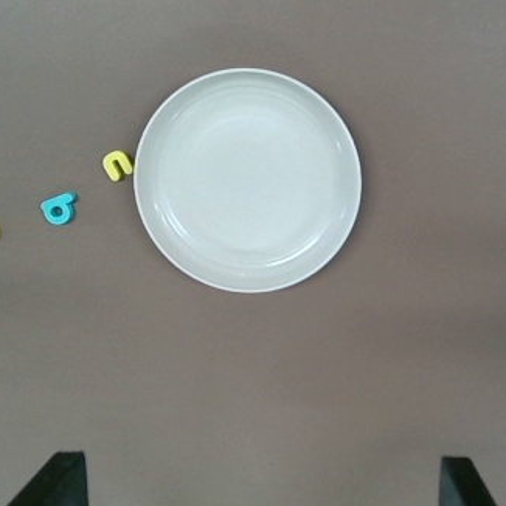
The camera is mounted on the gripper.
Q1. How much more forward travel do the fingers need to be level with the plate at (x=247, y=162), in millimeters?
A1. 391 millimeters

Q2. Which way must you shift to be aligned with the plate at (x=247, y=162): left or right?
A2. Left

